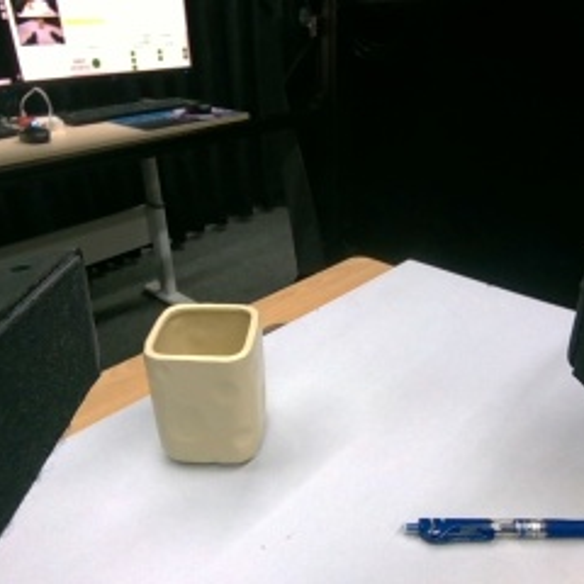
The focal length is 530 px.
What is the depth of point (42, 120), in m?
1.440
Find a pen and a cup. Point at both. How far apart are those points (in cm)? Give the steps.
Pen: at (439, 529), depth ≈ 35.8 cm
Cup: at (215, 407), depth ≈ 39.2 cm
Offset in the image plane ≈ 17.5 cm
Depth offset = 39.2 − 35.8 = 3.4 cm
Straight-line distance = √(offset in the image plane² + depth offset²) = √(17.5² + 3.4²) = 17.8 cm
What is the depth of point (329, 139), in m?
1.560
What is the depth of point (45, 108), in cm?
160.4
